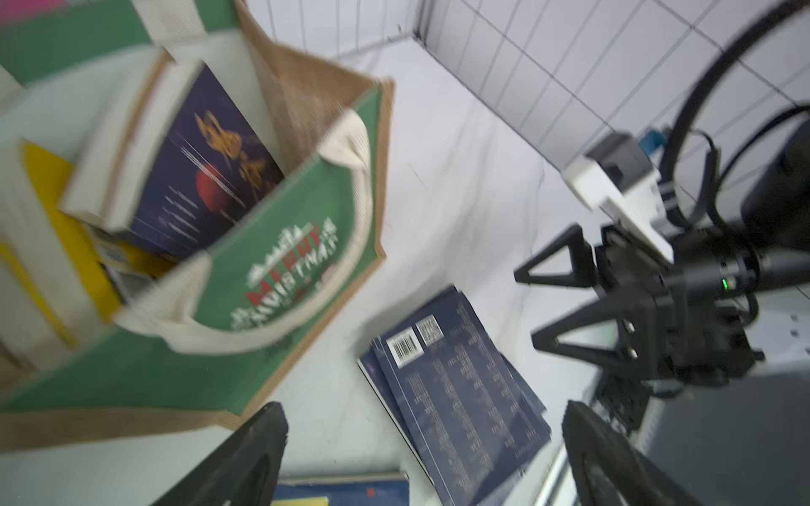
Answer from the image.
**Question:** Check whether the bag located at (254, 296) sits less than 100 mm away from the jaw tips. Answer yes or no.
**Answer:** no

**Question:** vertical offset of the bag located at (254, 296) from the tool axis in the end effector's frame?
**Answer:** down 22 mm

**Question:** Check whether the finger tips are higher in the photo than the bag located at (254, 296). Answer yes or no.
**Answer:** no

